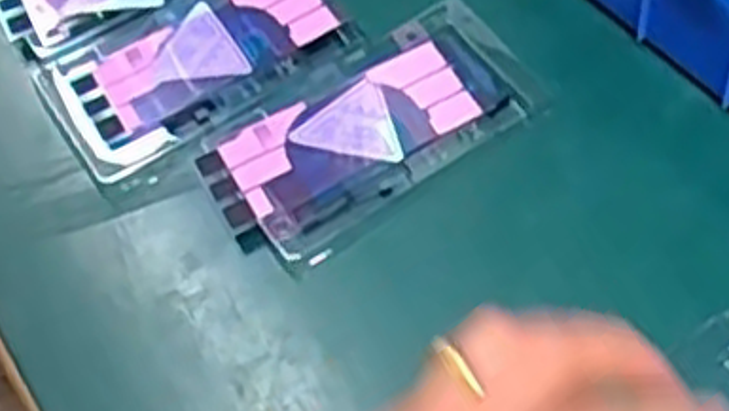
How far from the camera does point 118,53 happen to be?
520 millimetres

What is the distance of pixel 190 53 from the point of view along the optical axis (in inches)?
20.30

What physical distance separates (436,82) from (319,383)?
13.4cm

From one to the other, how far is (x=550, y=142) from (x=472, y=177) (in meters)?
0.035

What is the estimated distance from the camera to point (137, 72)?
0.516 metres

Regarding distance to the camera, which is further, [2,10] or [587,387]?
[2,10]

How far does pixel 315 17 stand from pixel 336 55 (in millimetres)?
20

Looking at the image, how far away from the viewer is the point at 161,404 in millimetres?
440

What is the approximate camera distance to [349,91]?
497 mm

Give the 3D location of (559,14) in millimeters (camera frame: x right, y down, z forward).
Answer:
(85, -83, 520)

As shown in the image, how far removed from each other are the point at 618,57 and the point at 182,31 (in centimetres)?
18.5

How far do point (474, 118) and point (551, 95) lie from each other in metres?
0.034

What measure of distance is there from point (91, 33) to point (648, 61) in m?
0.238

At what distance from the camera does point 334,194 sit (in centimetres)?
47.4

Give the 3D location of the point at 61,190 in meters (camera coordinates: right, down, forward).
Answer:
(-0.121, -0.006, 0.497)

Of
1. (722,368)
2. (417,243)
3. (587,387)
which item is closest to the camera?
(587,387)

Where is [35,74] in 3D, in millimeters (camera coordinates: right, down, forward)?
(-141, -56, 528)

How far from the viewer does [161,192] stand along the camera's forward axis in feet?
1.610

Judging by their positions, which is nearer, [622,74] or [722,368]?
[722,368]

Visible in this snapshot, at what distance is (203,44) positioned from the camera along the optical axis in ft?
1.697

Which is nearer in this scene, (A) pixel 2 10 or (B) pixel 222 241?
(B) pixel 222 241

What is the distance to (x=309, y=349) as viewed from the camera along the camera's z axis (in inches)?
17.53

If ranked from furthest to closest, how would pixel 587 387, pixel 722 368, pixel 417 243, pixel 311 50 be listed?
pixel 311 50
pixel 417 243
pixel 722 368
pixel 587 387
